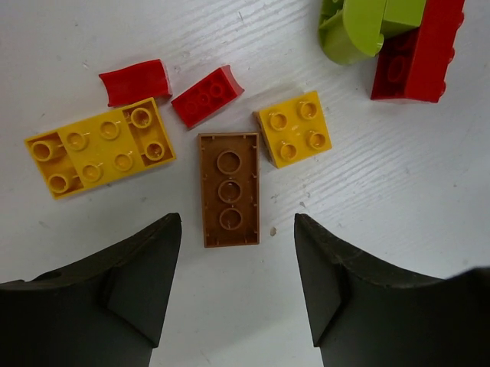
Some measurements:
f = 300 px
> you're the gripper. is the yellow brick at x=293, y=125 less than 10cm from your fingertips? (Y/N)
Y
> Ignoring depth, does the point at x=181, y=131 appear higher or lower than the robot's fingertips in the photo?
higher
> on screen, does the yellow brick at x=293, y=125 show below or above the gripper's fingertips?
above
